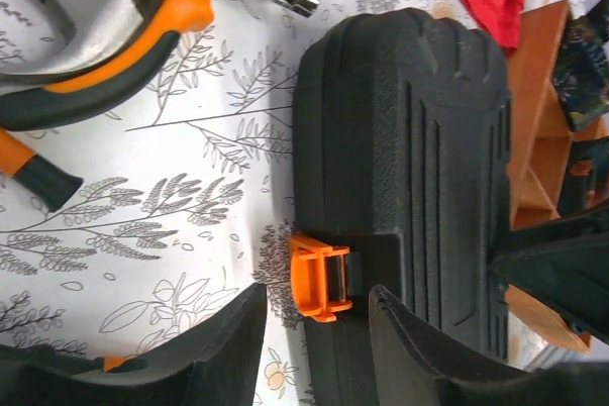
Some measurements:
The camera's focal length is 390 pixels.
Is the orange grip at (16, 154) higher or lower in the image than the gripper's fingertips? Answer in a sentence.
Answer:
The orange grip at (16, 154) is higher in the image.
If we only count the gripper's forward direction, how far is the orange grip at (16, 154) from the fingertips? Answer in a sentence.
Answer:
The orange grip at (16, 154) lies ahead of the gripper tips, along the gripper axis, by 2.0 cm.
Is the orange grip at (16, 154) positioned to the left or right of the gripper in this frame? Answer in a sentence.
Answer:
To center on the orange grip at (16, 154), the arm must translate left.
